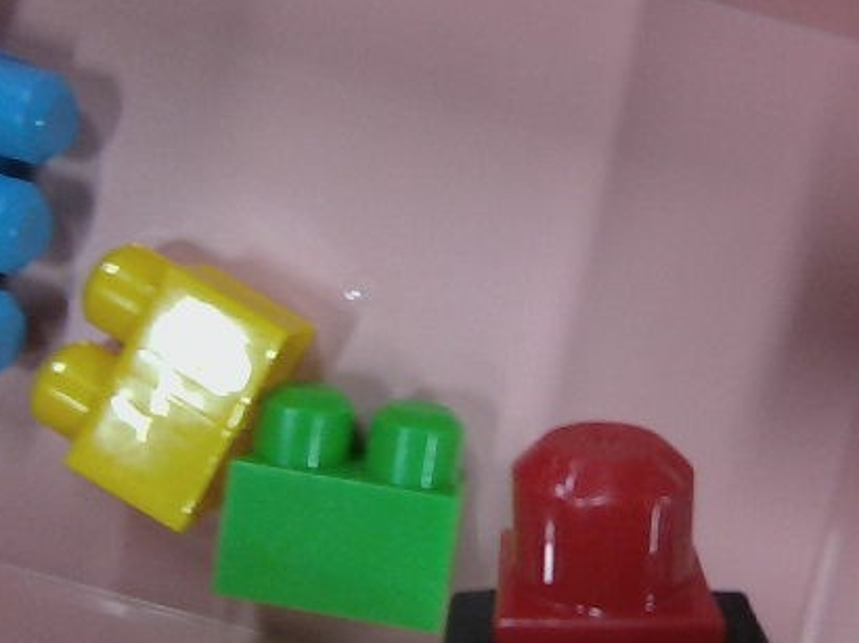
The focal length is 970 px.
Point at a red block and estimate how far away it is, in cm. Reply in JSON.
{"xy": [608, 625], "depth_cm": 13.0}
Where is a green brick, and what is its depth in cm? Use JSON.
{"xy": [338, 530], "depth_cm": 26.4}
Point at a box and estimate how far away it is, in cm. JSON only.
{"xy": [723, 122], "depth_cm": 28.9}
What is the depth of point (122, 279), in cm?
26.6
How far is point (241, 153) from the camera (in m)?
0.290
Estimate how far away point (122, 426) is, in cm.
26.2
